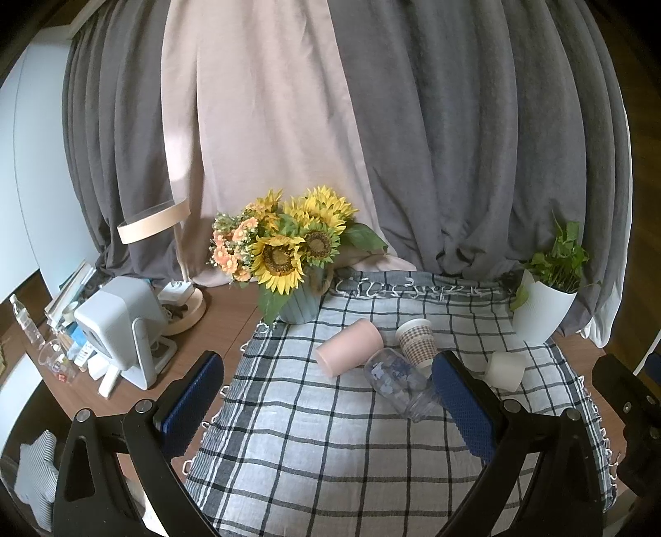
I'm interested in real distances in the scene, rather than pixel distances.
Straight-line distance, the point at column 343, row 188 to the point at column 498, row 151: 33.6 cm.
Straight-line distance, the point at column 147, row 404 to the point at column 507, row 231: 62.7 cm.
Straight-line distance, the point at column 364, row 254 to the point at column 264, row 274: 31.8 cm.
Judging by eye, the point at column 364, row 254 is 63.9 cm from the camera.
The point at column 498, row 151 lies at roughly 35.9 cm from the camera.
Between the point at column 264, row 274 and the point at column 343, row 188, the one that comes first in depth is the point at column 264, row 274.
